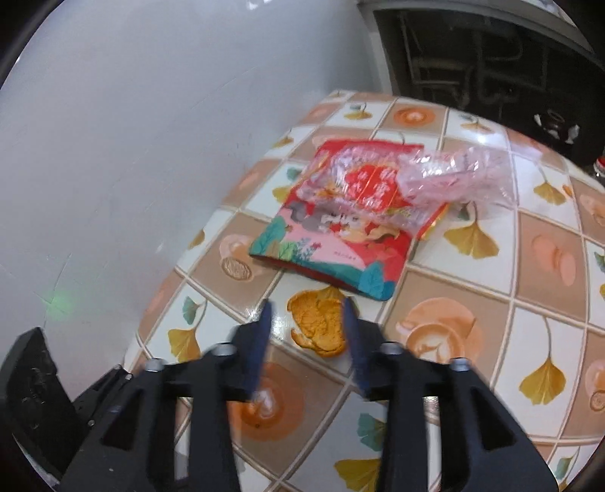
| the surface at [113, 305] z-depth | 21.7 centimetres |
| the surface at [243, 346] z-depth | 8.6 centimetres |
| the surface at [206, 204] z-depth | 32.0 centimetres |
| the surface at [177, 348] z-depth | 19.2 centimetres |
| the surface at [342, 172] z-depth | 23.4 centimetres |
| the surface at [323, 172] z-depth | 24.3 centimetres |
